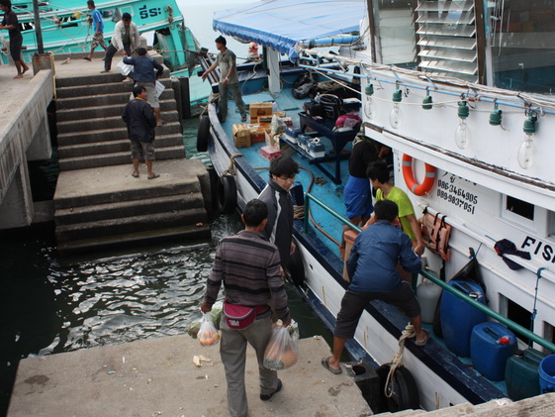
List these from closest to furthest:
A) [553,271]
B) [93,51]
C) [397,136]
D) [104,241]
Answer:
[553,271]
[397,136]
[104,241]
[93,51]

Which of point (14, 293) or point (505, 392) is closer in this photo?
point (505, 392)

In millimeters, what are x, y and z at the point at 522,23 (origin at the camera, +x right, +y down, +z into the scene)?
(1746, -1318, 4375)

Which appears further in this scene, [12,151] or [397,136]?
[12,151]

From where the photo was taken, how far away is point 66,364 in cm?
536

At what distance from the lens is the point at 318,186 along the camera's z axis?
360 inches

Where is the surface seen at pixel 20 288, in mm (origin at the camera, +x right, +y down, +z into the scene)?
(-3769, 1174, 8838)

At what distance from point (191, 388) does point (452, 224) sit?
282 centimetres

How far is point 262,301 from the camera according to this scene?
4227 millimetres

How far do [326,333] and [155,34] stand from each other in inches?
848

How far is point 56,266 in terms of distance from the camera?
9385 millimetres

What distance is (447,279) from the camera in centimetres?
606

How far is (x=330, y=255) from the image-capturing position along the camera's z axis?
7135mm

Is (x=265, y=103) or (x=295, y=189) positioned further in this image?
(x=265, y=103)

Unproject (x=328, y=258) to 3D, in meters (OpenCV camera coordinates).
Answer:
(0.59, 0.57, 7.06)

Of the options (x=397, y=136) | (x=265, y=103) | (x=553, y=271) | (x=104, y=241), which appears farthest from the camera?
(x=265, y=103)

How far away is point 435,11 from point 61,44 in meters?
22.5

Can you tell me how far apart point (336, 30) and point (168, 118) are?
192 inches

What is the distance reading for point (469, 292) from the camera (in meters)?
5.30

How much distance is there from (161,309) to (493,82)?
5.11 metres

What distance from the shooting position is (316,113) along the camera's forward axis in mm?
9748

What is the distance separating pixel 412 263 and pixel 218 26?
32.5 feet

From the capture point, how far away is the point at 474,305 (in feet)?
15.5
